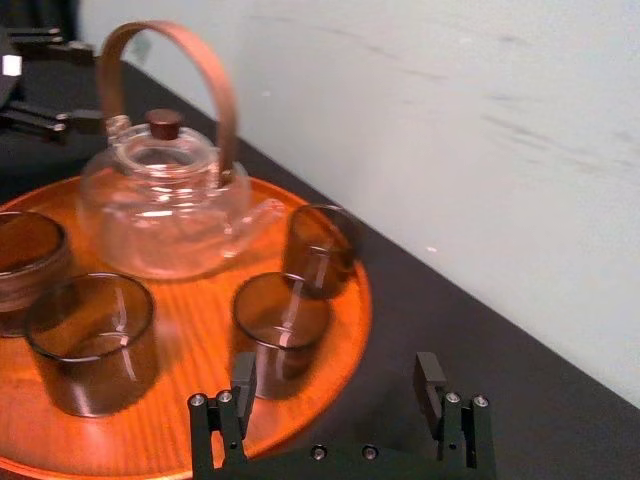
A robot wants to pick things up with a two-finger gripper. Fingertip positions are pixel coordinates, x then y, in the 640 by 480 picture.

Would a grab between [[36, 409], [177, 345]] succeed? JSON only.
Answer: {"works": true}

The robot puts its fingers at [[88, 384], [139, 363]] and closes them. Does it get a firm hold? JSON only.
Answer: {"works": false, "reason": "too_narrow"}

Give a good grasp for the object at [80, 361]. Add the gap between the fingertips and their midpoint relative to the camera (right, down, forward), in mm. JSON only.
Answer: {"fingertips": [[10, 369], [172, 325]], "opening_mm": 88, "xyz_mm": [-137, 61, 240]}

